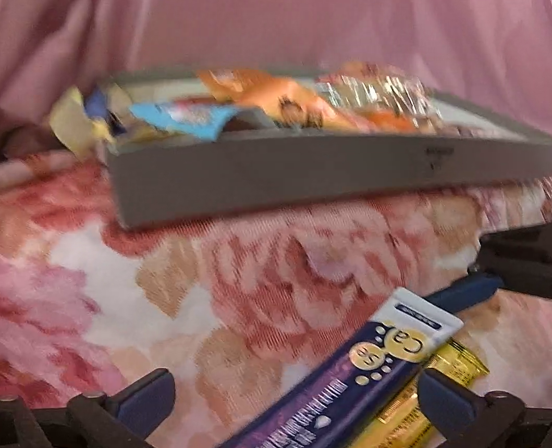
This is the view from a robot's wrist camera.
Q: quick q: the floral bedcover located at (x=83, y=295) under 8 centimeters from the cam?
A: no
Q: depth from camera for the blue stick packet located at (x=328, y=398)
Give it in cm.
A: 14.8
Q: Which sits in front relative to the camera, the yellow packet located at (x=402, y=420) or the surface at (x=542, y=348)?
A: yellow packet located at (x=402, y=420)
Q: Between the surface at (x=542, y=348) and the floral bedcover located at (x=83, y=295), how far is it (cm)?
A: 26.8
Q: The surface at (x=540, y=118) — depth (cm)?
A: 56.9
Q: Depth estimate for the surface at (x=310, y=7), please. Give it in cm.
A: 39.0
